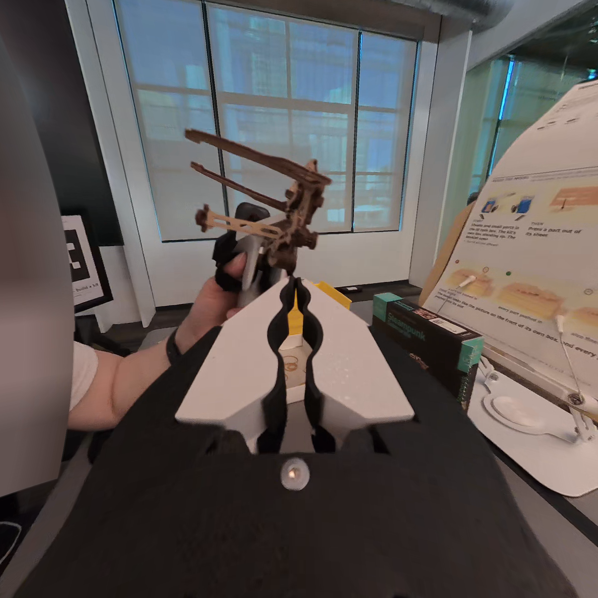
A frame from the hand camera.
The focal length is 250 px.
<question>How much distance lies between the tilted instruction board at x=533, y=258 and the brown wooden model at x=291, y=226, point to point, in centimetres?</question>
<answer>roughly 35.7 centimetres</answer>
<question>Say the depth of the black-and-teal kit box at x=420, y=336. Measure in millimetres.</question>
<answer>I'd estimate 374 millimetres.</answer>
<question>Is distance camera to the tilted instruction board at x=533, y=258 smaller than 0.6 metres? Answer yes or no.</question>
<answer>yes</answer>
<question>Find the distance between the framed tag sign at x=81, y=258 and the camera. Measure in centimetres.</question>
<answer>The camera is 77.4 centimetres from the framed tag sign at x=81, y=258.</answer>
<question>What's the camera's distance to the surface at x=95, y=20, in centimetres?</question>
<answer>About 200.1 centimetres.</answer>
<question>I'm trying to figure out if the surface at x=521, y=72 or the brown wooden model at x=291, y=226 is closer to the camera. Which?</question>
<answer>That would be the brown wooden model at x=291, y=226.</answer>
